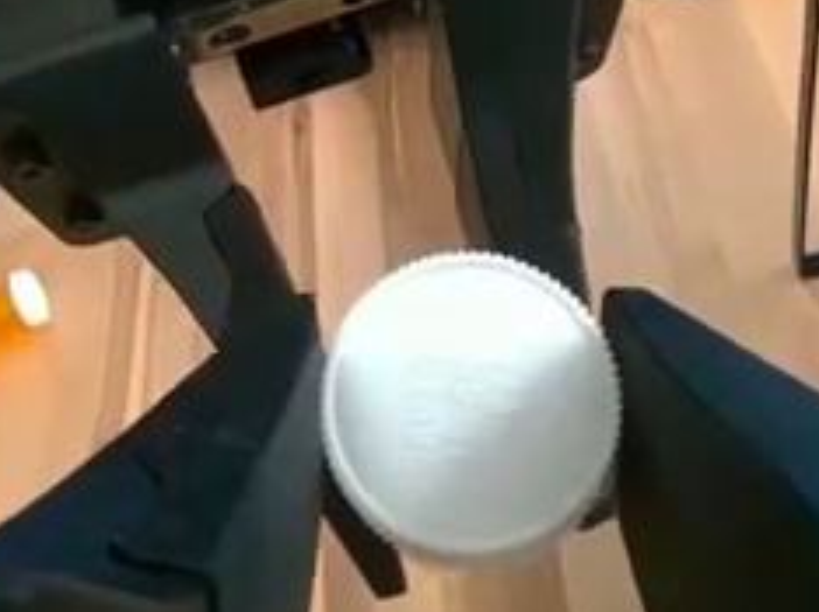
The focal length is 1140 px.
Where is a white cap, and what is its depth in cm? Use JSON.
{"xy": [456, 403], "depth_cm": 9.6}
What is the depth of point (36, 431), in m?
0.495
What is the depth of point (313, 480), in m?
0.091
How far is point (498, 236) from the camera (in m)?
0.150
